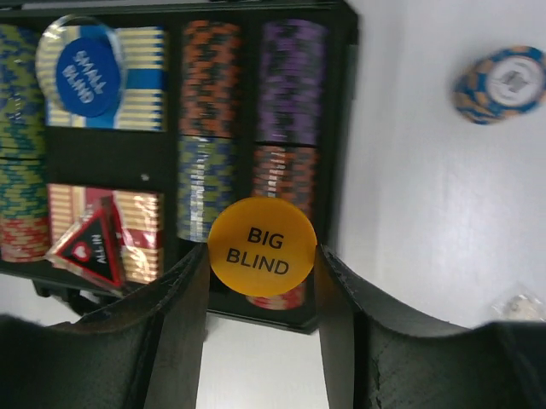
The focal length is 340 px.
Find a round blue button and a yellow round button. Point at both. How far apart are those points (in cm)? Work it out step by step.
Round blue button: at (88, 76), depth: about 20.9 cm
Yellow round button: at (262, 239), depth: about 14.4 cm
Difference across the image: about 14.8 cm
Depth difference = 20.9 - 14.4 = 6.5 cm
Straight-line distance = sqrt(difference across the image^2 + depth difference^2) = sqrt(14.8^2 + 6.5^2) = 16.2 cm
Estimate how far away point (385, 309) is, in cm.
8.0
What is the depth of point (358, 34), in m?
0.190
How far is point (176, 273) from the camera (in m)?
0.108
